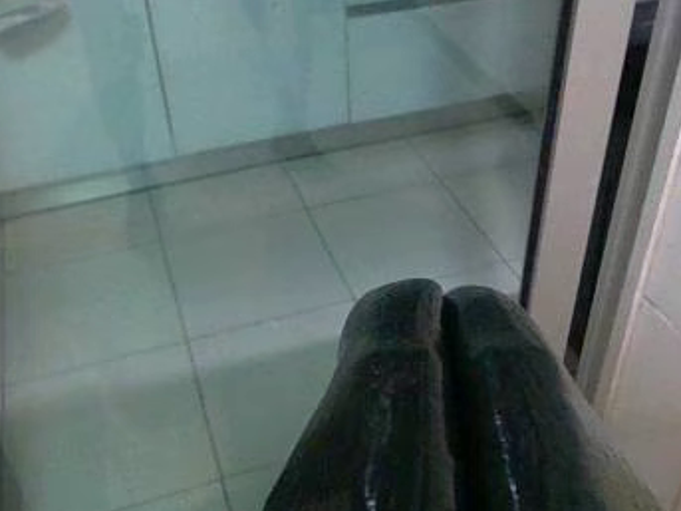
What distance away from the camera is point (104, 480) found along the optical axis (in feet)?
2.74

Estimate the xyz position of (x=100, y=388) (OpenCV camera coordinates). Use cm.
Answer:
(-24.1, 13.3, 81.9)

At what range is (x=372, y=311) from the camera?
0.09 metres

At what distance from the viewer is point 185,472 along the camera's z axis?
85.5 cm

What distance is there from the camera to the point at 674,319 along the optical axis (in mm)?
708

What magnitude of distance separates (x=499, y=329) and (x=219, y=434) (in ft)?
2.65

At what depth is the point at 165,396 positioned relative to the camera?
0.83 meters

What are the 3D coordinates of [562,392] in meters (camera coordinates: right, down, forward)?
(0.020, 0.012, 0.070)

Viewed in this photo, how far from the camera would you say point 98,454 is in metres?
0.82

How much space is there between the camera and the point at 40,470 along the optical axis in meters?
0.81

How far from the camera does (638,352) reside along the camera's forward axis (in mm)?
765

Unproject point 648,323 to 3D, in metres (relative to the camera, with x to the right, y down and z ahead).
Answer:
(0.285, 0.063, 0.740)

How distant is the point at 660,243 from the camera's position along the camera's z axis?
27.35 inches
